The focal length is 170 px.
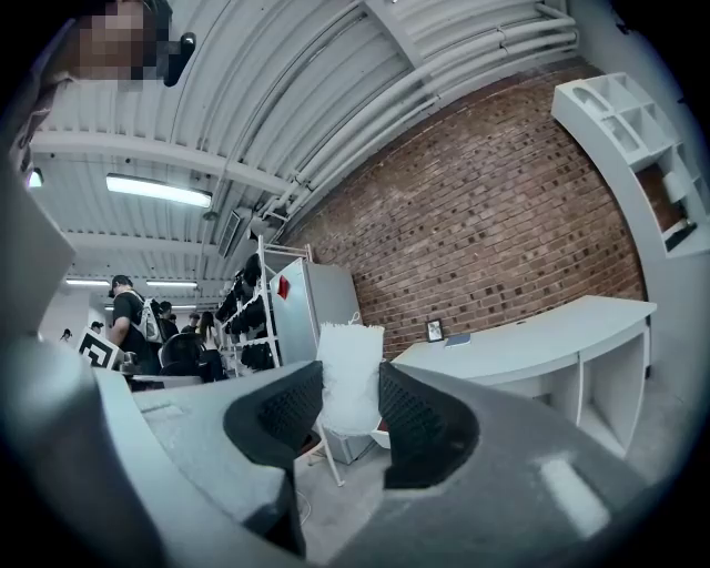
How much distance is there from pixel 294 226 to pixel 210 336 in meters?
2.435

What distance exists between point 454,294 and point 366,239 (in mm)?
866

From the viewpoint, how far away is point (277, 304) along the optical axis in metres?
1.295

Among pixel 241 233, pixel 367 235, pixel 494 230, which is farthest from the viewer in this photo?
pixel 241 233

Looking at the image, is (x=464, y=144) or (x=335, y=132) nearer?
(x=464, y=144)

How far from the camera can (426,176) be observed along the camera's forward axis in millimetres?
1111

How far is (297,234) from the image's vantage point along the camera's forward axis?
2241 mm

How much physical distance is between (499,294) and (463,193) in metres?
0.714

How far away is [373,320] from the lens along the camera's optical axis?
143.4 cm

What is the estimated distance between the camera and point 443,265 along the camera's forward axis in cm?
106.8

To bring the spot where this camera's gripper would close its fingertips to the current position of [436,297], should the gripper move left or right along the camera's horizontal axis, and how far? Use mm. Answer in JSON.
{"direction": "right", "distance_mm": 600}

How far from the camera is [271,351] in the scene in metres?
1.265

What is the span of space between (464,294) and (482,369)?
0.624m

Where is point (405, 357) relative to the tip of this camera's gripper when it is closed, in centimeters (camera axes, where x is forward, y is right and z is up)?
(80.4, 32.2, -38.2)

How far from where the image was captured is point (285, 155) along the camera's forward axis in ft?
4.994

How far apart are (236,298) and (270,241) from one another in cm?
105.3

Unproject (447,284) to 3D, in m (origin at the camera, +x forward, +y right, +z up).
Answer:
(1.047, 0.652, -0.006)

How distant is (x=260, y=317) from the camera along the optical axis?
1.324 meters

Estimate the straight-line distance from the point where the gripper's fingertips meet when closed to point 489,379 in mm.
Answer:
565

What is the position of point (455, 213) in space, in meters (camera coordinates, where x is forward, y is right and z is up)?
(0.998, 0.714, 0.484)

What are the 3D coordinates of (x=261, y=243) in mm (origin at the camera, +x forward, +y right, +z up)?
(1478, -871, 388)

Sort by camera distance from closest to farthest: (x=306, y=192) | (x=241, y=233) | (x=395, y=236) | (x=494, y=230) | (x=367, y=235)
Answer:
1. (x=494, y=230)
2. (x=395, y=236)
3. (x=367, y=235)
4. (x=306, y=192)
5. (x=241, y=233)

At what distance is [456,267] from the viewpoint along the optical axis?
1.010 meters

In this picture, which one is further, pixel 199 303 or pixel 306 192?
pixel 199 303

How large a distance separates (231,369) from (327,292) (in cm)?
250.0

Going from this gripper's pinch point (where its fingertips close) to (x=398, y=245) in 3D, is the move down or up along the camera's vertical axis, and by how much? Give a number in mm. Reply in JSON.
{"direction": "up", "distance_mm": 355}
